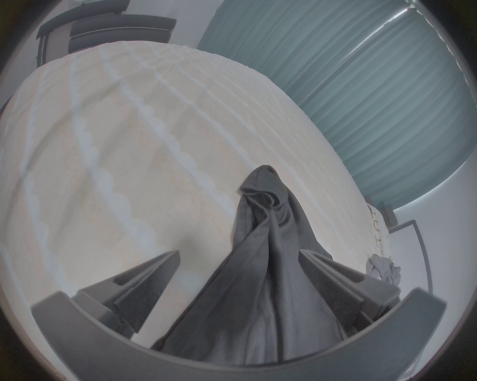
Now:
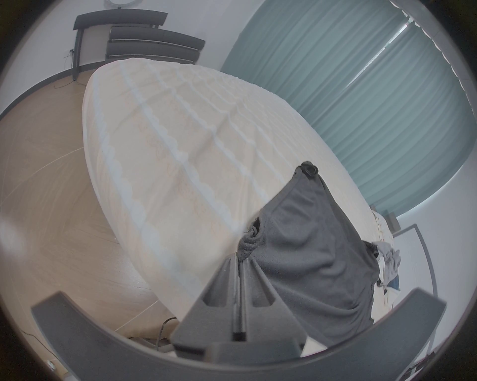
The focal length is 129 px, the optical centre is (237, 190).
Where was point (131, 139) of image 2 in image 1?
out of view
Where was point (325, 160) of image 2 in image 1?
[313, 150]
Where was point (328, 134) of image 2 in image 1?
[319, 116]
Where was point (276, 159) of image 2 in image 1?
[150, 182]
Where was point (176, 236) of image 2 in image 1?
out of view
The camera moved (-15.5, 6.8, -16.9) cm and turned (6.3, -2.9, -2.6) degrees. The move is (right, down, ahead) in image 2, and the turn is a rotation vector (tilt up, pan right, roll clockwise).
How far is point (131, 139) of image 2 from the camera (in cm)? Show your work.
Same point in image 1: out of view, so can't triangulate
Estimated depth ≈ 12.5 cm
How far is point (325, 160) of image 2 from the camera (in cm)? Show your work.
Same point in image 1: (313, 150)
Lens distortion: too large to triangulate
Estimated depth ≈ 57.6 cm
